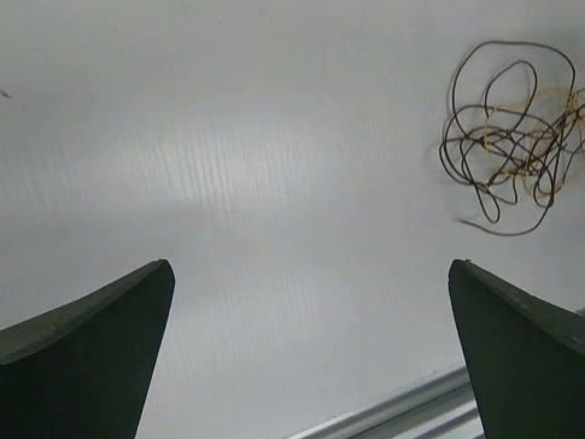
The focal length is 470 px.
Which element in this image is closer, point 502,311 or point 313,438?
point 502,311

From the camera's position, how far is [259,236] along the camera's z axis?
0.336 meters

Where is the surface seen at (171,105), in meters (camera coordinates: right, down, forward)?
(-0.076, -0.072, 0.303)

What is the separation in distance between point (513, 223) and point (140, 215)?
326mm

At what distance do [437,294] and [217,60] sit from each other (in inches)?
10.21

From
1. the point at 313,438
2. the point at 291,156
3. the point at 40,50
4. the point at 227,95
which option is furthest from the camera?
the point at 313,438

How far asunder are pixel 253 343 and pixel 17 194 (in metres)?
0.179

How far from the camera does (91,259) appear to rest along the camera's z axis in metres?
0.295

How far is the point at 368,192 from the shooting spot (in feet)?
1.200

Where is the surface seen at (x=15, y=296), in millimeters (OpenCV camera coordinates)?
(-162, 45, 281)

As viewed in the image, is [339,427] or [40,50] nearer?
[40,50]

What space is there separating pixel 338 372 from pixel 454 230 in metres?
0.154

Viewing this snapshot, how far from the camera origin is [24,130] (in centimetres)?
27.5

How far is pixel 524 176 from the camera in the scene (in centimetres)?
42.8

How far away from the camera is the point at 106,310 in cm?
10.6

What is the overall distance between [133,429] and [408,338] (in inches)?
12.26

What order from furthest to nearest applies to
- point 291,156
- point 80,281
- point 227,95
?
point 291,156 > point 227,95 > point 80,281

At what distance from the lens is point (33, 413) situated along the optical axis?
0.080 metres

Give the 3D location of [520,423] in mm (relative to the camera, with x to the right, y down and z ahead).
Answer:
(48, 43, 97)

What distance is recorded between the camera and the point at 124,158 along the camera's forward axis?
0.296m

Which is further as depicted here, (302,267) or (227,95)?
(302,267)

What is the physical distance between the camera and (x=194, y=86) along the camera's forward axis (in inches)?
12.10

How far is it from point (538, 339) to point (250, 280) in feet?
0.854
